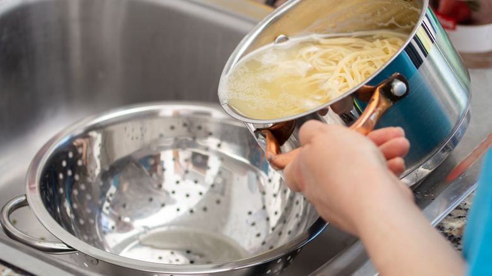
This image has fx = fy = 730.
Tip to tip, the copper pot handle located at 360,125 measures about twelve centimetres.
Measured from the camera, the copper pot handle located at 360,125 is fifty-two centimetres away.
